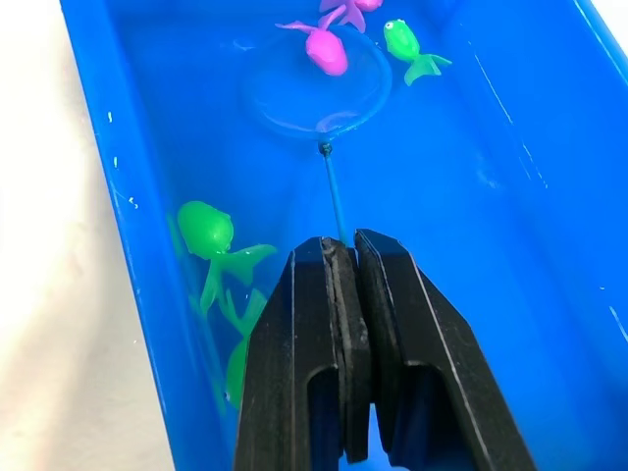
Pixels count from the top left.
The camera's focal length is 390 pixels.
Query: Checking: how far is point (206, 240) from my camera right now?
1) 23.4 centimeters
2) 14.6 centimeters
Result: 2)
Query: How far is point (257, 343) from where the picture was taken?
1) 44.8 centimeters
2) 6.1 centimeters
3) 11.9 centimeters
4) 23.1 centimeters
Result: 2)
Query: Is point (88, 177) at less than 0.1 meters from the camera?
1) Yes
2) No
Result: 2)
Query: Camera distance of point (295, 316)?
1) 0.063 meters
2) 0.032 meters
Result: 1)
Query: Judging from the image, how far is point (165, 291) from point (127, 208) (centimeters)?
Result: 2.1 centimeters.
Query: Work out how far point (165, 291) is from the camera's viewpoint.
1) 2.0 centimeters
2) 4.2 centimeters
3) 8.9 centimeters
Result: 3)
